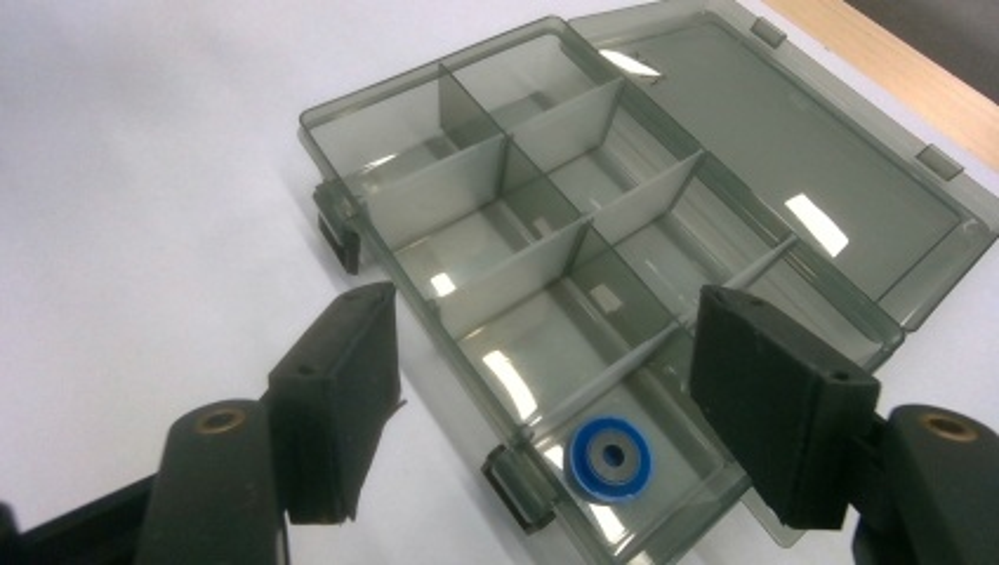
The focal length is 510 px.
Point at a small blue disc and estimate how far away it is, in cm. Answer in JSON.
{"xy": [609, 455], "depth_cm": 17.9}
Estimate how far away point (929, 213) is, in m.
0.248
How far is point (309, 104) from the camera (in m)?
0.252
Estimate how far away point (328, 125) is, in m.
0.201
